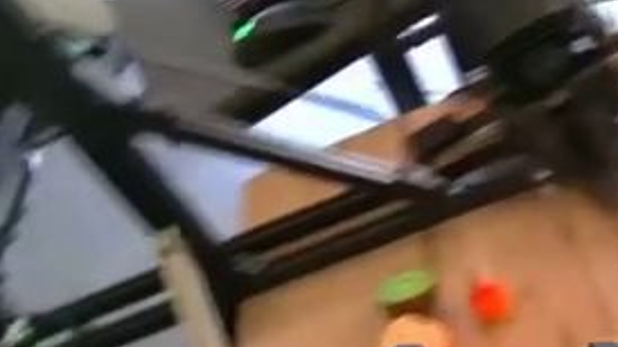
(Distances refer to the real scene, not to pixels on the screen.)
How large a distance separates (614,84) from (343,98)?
19.44 inches

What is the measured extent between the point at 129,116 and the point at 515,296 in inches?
12.65

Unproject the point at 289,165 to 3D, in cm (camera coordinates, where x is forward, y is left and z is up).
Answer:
(61.1, 1.3, 0.6)

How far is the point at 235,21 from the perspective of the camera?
964 mm

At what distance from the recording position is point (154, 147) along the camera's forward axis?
24.04 inches

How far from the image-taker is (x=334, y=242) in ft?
2.25

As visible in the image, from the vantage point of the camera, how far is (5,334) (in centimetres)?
75.6

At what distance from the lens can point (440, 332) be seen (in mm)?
530

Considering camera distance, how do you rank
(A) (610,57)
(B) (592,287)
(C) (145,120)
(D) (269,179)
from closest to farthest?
(A) (610,57) → (B) (592,287) → (C) (145,120) → (D) (269,179)

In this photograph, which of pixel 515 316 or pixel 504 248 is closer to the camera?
pixel 515 316

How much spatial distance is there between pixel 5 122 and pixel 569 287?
0.54m

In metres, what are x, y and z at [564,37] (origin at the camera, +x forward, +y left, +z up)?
(0.398, -0.143, 0.077)

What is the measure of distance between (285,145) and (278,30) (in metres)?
0.31

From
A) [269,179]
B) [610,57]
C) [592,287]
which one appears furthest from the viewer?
[269,179]

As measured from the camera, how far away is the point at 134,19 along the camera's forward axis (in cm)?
115.8

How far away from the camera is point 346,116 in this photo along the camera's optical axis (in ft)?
2.78

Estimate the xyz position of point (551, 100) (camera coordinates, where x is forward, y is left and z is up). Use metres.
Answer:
(0.404, -0.137, 0.042)

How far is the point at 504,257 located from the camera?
23.29 inches

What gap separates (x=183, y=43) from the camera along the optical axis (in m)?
1.01

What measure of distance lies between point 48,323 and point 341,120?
0.37 metres

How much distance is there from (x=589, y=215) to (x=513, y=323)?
0.12 m

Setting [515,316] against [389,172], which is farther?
[389,172]

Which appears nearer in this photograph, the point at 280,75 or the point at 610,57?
the point at 610,57
